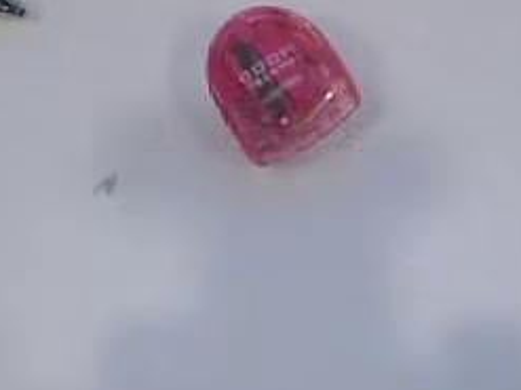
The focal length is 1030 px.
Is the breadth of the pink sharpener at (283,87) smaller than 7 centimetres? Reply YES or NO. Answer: YES.
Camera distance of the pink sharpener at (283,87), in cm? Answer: 28.7 centimetres.
